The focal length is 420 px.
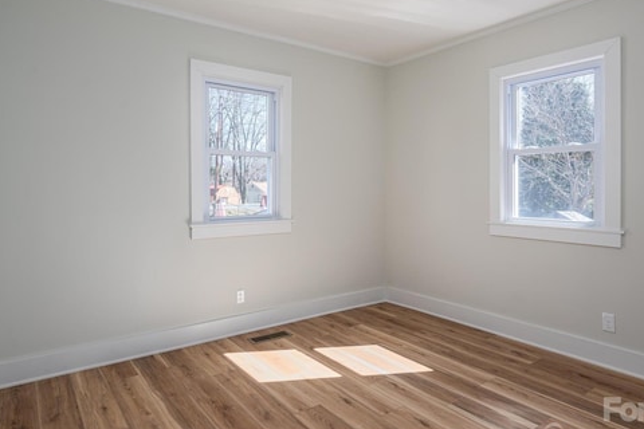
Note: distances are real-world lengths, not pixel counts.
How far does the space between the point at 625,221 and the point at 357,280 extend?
255 centimetres

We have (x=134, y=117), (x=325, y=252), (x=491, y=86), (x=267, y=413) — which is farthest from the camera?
(x=325, y=252)

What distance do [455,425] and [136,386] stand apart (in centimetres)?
201

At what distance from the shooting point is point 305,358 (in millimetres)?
3337

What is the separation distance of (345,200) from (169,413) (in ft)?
8.91

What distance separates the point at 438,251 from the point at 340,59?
7.41 ft

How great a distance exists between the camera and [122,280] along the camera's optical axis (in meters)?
3.24

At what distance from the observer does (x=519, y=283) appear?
12.2 ft

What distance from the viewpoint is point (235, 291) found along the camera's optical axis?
12.6ft

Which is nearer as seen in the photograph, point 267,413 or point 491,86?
point 267,413

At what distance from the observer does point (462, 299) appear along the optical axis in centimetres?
418

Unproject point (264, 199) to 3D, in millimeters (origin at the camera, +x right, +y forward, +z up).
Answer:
(-557, 4107, 155)

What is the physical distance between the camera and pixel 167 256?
11.3ft

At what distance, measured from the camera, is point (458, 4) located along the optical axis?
326 cm

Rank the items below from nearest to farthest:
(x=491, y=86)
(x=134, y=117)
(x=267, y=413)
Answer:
1. (x=267, y=413)
2. (x=134, y=117)
3. (x=491, y=86)

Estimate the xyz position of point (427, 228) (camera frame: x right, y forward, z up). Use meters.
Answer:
(1.10, 4.48, -0.14)

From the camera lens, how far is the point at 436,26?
3700 mm

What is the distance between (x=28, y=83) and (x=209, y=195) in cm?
153

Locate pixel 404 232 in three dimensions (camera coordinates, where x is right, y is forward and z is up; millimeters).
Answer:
(907, 4729, -192)

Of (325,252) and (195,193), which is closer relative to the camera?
(195,193)

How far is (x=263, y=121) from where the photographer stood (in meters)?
4.02

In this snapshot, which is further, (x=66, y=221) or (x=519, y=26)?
(x=519, y=26)

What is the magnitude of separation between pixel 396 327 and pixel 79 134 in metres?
3.11
